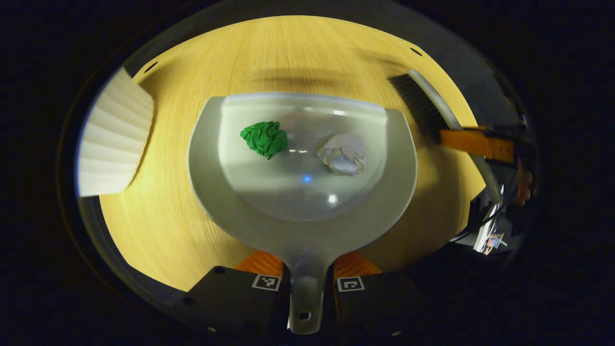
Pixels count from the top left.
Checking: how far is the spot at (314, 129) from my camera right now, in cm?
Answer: I'd estimate 16.6 cm.
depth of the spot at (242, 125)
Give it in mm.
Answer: I'd estimate 158 mm.
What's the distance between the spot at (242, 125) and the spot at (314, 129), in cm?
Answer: Roughly 8.3 cm in a straight line.
